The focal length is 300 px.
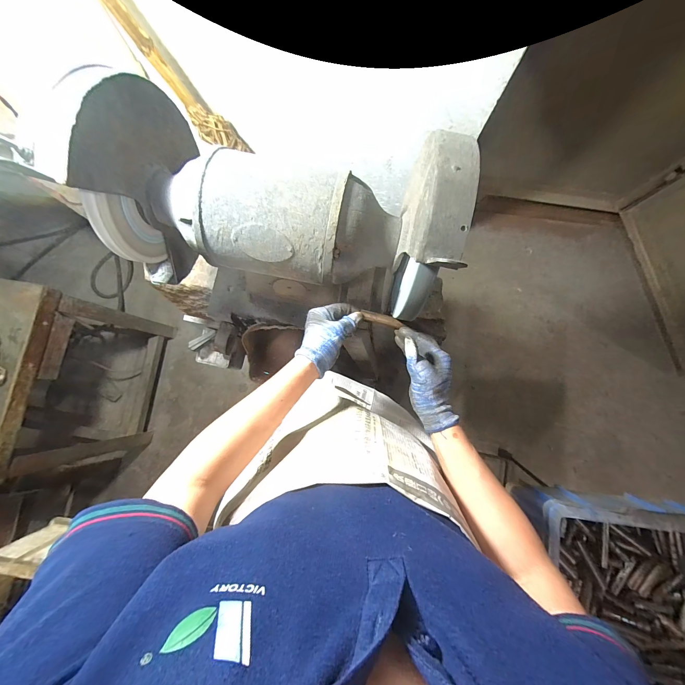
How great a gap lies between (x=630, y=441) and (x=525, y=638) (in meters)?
1.673

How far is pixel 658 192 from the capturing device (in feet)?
4.054

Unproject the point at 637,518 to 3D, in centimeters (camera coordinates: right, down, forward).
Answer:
(44.6, 26.6, 44.5)

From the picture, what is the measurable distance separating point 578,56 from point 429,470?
148.6 cm

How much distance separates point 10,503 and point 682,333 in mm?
2604

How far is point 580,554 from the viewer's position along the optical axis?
557 mm

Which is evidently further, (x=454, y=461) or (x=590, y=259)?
(x=590, y=259)

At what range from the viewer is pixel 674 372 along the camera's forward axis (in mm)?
1350

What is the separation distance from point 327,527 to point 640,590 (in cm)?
69.5

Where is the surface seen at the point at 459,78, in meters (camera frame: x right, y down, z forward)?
(0.271, -0.610, 0.683)

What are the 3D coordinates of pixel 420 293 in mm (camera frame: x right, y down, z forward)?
(98, -61, 368)

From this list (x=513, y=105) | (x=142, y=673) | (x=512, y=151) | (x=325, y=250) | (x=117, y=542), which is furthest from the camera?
(x=512, y=151)

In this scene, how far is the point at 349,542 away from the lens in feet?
0.732

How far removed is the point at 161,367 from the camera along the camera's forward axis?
4.595 ft

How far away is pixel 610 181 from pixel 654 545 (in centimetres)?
142.1

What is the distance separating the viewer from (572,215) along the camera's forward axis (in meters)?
1.430

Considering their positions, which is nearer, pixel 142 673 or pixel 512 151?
pixel 142 673

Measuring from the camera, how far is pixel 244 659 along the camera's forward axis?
0.463 ft

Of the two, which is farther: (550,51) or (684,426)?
(684,426)

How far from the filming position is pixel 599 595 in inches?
21.20

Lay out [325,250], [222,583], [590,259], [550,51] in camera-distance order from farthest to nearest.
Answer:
[590,259] > [550,51] > [325,250] > [222,583]

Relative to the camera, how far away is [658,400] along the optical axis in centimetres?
136.4

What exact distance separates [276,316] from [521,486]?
60.5cm
